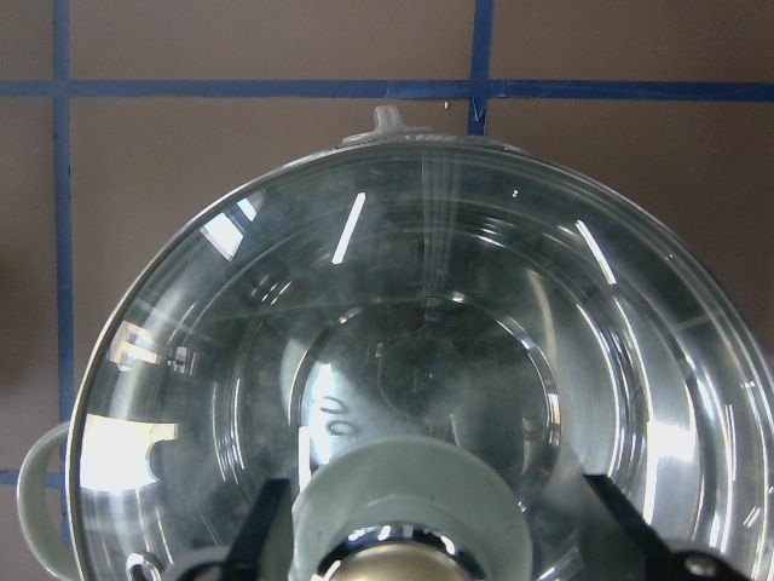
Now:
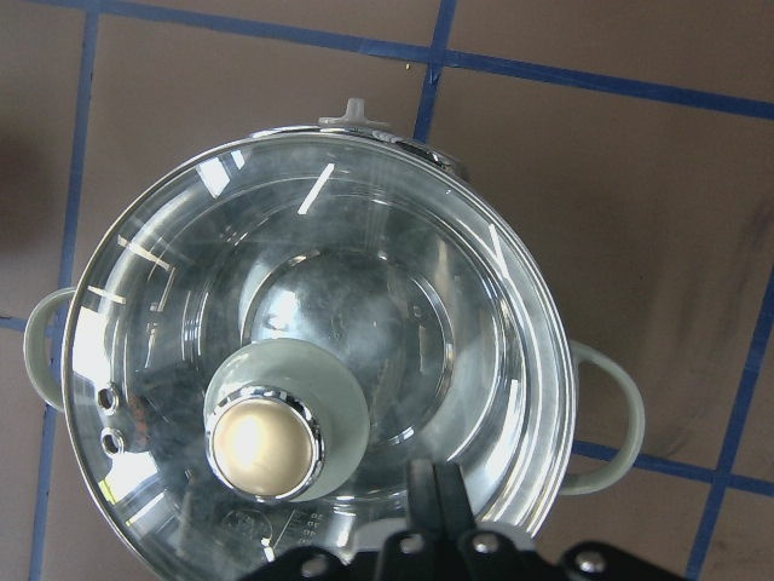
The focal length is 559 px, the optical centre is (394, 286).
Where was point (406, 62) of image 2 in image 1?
[444, 100]
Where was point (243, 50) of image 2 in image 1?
[247, 115]
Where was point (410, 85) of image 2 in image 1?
[452, 126]
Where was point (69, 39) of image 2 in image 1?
[36, 132]
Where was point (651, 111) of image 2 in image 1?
[743, 116]
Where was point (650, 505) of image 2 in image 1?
out of view
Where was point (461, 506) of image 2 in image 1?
on the gripper
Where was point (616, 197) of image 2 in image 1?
[718, 221]
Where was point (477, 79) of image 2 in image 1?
[531, 108]
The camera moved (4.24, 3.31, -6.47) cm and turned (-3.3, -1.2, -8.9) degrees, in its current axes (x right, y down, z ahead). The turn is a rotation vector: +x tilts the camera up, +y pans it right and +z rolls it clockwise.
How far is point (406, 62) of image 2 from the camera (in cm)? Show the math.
Same point in image 1: (444, 100)
Lens distortion: small
Without the rotation = (444, 100) rotated by (3.3, 1.2, 8.9) degrees = (488, 74)
Shift in x = 488 − 406 = 82 px
Pixels from centre = 488 − 394 = 94 px
Depth = (focal length × move right − pixels from centre × move ahead) ÷ shift = (559 × 4.24 − 94 × (-6.47)) ÷ 82 = (2370.16 − (-608.18)) ÷ 82 = 2978.34 ÷ 82 = 36.3 cm
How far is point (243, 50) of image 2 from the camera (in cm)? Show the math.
Same point in image 1: (247, 115)
Lens distortion: small
Without the rotation = (247, 115) rotated by (3.3, 1.2, 8.9) degrees = (288, 60)
Shift in x = 288 − 243 = 45 px
Pixels from centre = 288 − 394 = -106 px
Depth = (focal length × move right − pixels from centre × move ahead) ÷ shift = (559 × 4.24 − (-106) × (-6.47)) ÷ 45 = (2370.16 − 685.82) ÷ 45 = 1684.34 ÷ 45 = 37.4 cm
